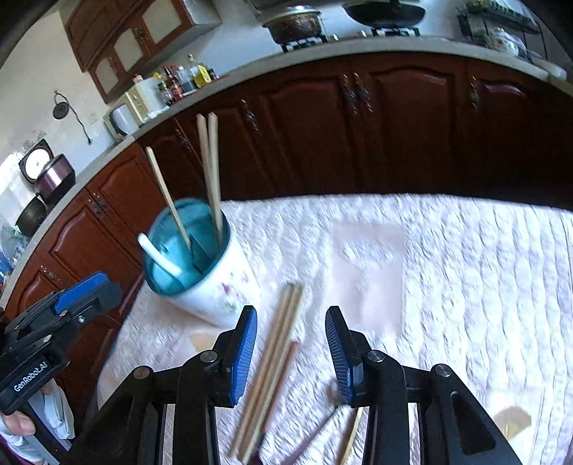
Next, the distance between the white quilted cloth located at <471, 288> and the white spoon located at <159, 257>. 381 mm
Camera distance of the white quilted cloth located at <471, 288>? 201 mm
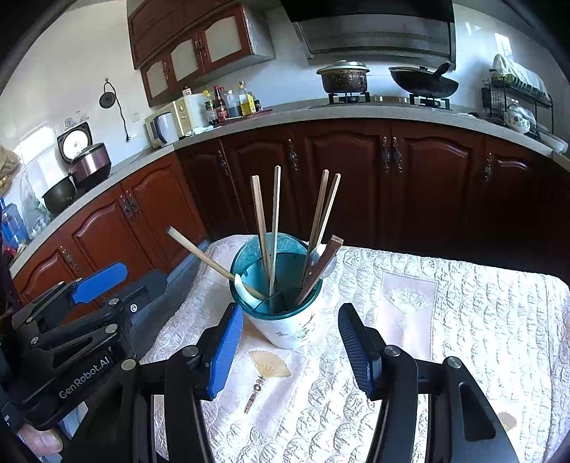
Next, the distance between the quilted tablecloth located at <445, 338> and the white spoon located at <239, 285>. 321 mm
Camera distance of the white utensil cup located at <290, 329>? 263 mm
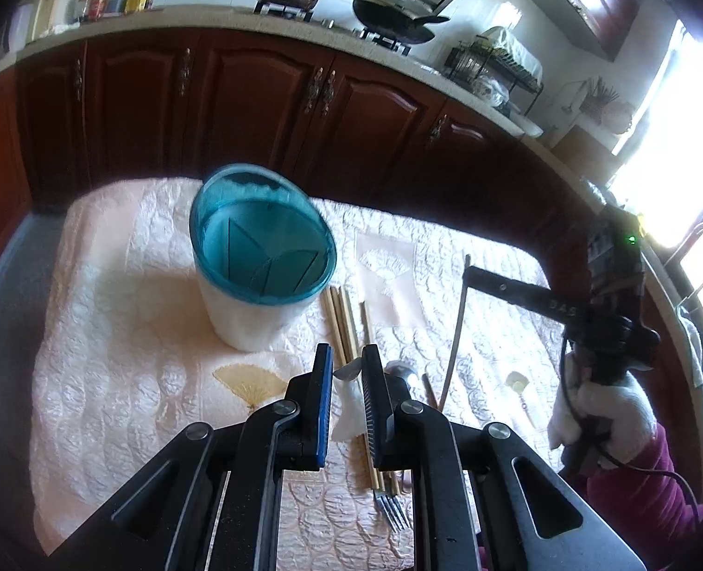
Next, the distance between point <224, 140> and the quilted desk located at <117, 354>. 791 mm
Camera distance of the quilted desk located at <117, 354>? 200 mm
